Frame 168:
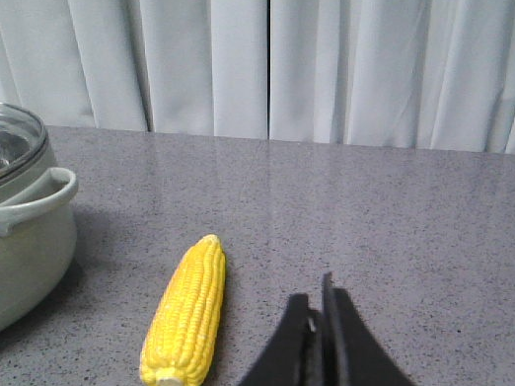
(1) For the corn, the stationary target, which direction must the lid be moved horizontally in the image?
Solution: right
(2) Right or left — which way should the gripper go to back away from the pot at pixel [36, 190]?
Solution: right
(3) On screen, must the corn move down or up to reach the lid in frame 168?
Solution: up
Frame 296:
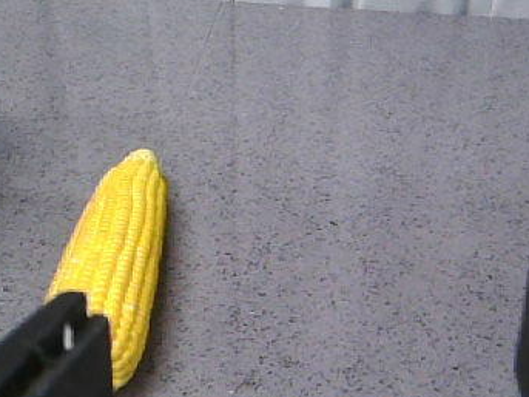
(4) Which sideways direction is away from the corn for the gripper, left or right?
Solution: right
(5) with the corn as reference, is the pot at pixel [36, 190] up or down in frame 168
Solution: up
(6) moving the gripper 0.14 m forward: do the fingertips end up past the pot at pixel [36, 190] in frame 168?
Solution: No.
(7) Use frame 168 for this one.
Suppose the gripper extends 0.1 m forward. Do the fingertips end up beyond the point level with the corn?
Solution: No.
